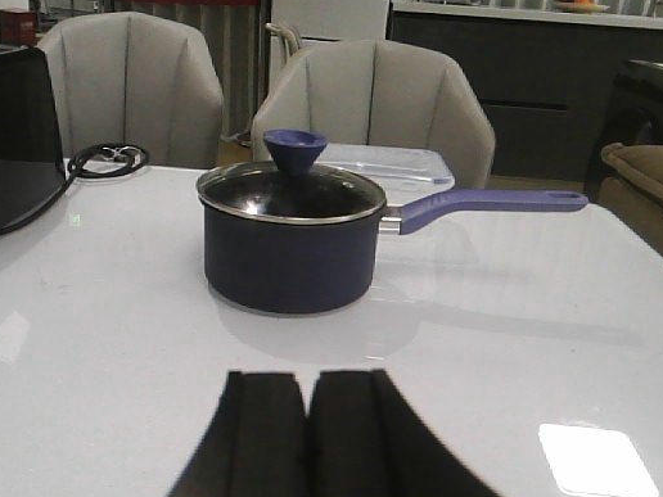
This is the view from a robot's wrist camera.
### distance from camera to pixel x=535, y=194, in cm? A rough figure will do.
58 cm

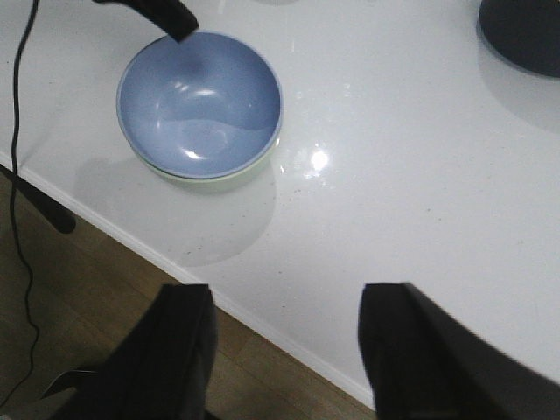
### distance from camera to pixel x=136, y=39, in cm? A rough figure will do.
50 cm

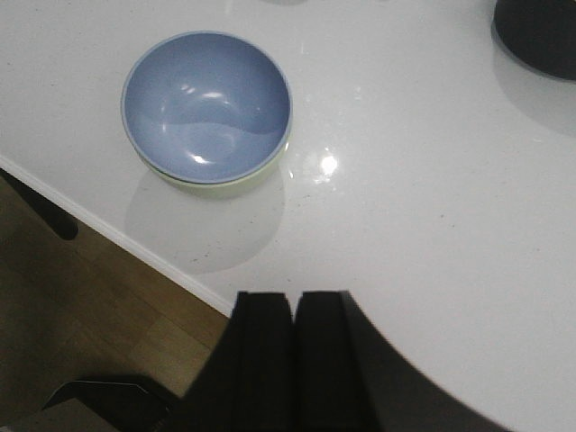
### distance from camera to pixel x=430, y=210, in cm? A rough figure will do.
40 cm

